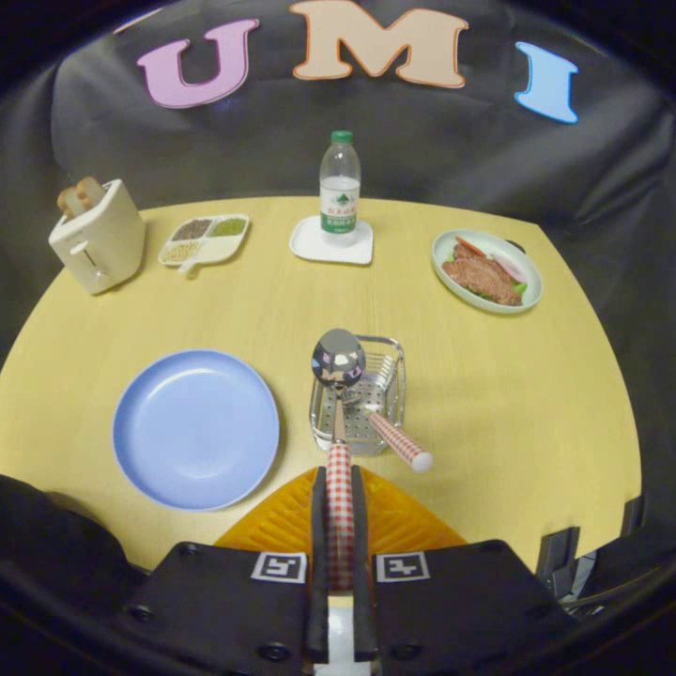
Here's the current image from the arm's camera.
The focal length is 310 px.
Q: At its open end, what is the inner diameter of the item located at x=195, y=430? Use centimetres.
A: 19.7
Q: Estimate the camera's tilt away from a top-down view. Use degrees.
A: 33
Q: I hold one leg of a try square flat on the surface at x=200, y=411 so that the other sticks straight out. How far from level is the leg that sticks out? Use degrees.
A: 86
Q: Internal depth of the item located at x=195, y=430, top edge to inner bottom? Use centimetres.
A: 2.2
